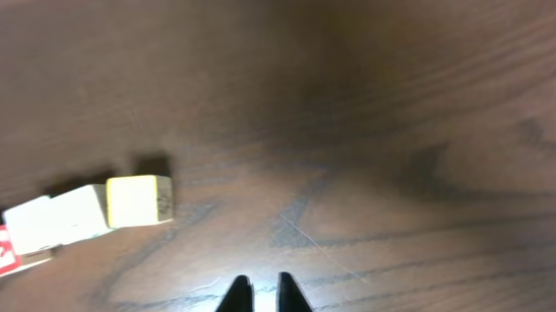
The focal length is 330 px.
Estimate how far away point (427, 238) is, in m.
0.215
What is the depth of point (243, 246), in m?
0.224
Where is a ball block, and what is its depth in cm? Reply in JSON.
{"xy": [29, 219], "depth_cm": 20.4}
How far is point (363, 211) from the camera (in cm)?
21.9
